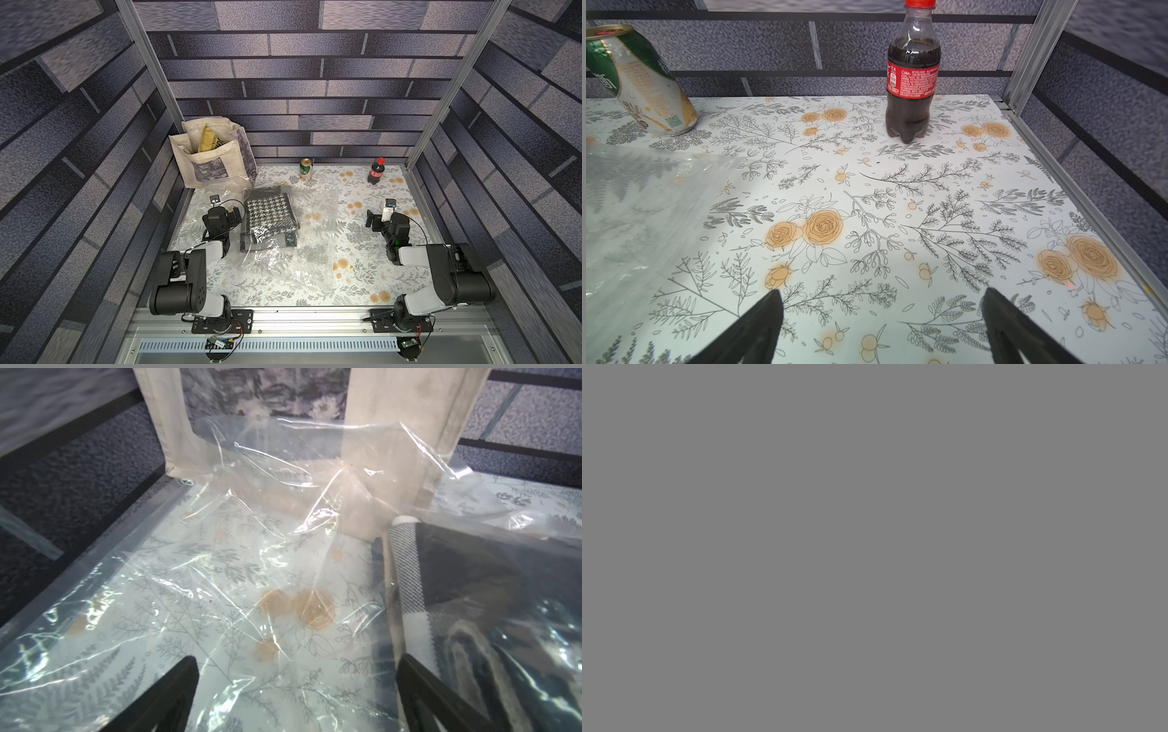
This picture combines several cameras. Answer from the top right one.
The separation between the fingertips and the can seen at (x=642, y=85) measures 14.5 in.
